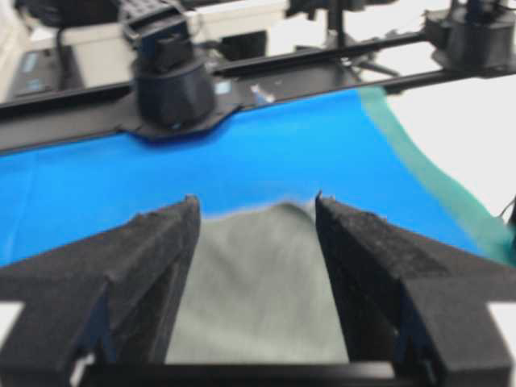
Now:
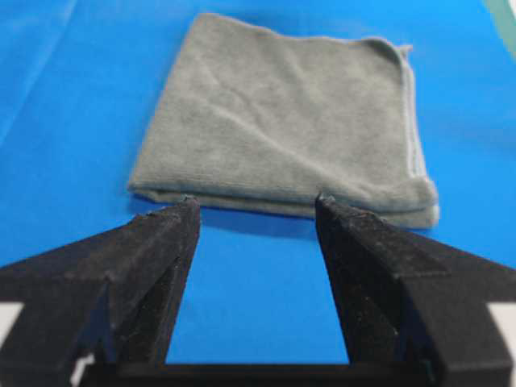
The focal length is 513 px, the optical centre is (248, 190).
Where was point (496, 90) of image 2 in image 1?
[403, 210]
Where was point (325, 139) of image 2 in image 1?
[261, 316]
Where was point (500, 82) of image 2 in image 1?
[405, 200]
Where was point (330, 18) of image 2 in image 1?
[243, 178]
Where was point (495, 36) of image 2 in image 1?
[391, 152]
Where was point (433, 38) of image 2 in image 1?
[337, 171]
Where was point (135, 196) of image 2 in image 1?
out of view
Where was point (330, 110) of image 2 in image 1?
[260, 282]
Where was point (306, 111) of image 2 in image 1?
[239, 290]
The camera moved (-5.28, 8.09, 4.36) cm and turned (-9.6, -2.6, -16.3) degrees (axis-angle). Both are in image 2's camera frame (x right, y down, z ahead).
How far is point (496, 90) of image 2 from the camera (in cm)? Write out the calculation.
Match in image 1: (403, 210)
Lens distortion: small
Corrected for the turn = (403, 210) rotated by (9.6, 2.6, 16.3) degrees = (429, 171)
Shift in y = 171 - 90 = 81 px
Pixels from centre = 171 - 190 = -19 px
Depth = (focal length × move down - pixels from centre × move ahead) / shift = (513 × 8.09 - (-19) × 4.36) / 81 = (4150.17 - (-82.84)) / 81 = 4233.01 / 81 = 52.3 cm
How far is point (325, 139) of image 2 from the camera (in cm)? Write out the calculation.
Match in image 1: (261, 316)
Lens distortion: small
Corrected for the turn = (261, 316) rotated by (9.6, 2.6, 16.3) degrees = (260, 231)
Shift in y = 231 - 139 = 92 px
Pixels from centre = 231 - 190 = 41 px
Depth = (focal length × move down - pixels from centre × move ahead) / shift = (513 × 8.09 - 41 × 4.36) / 92 = (4150.17 - 178.76) / 92 = 3971.41 / 92 = 43.2 cm
